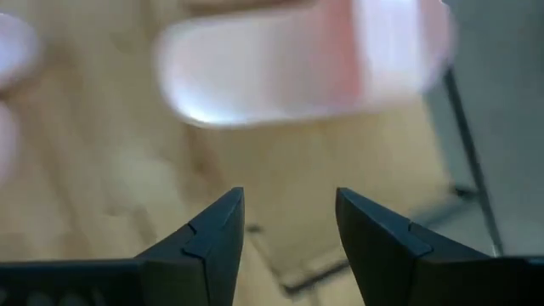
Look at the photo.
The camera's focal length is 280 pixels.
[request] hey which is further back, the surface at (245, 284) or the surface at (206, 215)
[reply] The surface at (245, 284)
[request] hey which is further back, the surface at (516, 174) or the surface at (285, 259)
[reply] The surface at (516, 174)
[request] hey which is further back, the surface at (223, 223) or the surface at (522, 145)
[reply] The surface at (522, 145)
